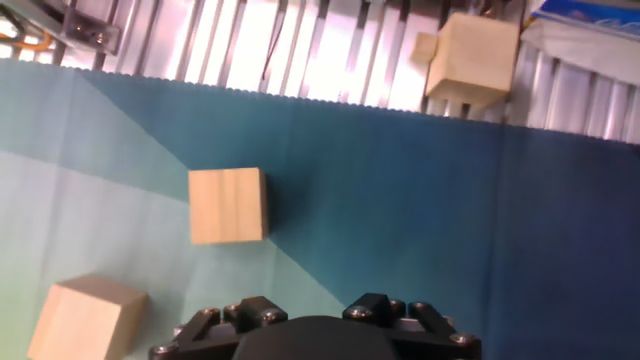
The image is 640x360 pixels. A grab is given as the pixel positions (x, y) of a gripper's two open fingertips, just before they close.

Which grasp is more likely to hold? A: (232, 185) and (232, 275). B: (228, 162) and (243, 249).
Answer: B

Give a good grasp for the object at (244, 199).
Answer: [[186, 208], [276, 203]]

